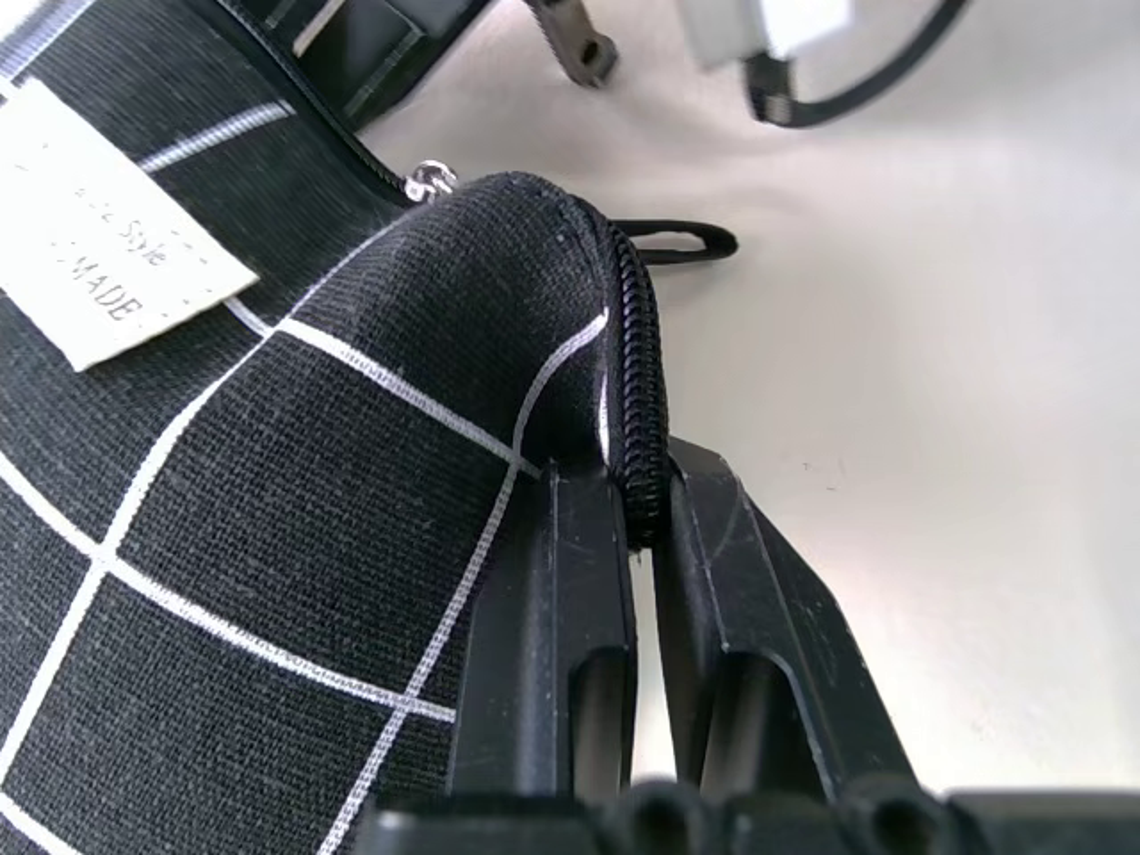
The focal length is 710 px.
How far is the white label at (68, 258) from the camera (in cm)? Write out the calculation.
True size: about 2.7 cm
Endpoints: (21, 310), (145, 175)
Apparent size = sqrt((145 - 21)^2 + (310 - 175)^2) = 183 px
Distance from the camera = focal length * true size / apparent size = 710 * 2.7 / 183 = 10.5 cm
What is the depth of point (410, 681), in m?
0.081
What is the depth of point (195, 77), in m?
0.115
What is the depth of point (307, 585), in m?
0.083
